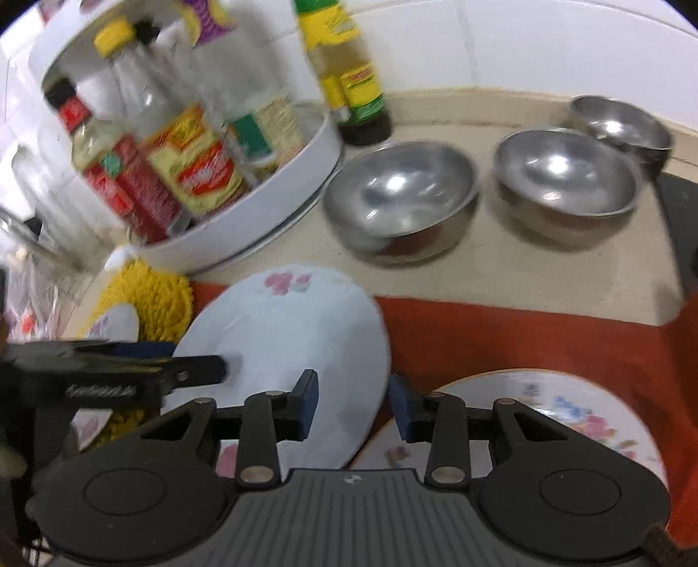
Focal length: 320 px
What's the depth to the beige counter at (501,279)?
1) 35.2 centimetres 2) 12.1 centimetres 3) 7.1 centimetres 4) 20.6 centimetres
4
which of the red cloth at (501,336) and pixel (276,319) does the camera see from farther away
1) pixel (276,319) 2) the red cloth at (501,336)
1
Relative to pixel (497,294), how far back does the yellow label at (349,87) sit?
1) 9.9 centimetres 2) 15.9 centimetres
1
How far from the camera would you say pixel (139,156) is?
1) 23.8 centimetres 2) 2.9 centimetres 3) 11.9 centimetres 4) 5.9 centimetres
1
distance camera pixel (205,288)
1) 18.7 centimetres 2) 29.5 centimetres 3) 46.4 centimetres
2
